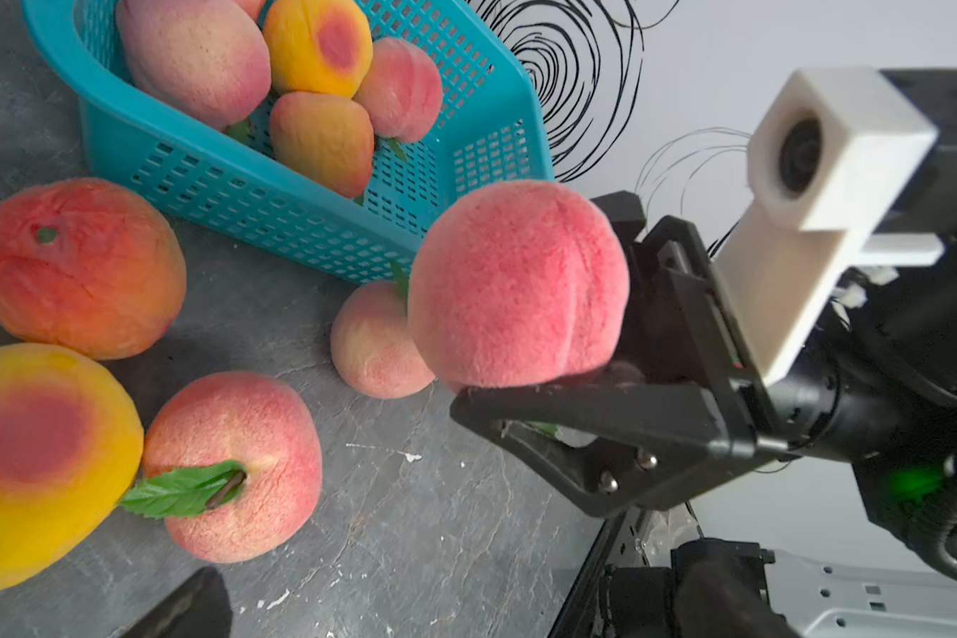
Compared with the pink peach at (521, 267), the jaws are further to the left in the image.
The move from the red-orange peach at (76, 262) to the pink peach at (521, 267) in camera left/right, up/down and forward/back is 0.160 m right, 0.006 m down and 0.043 m back.
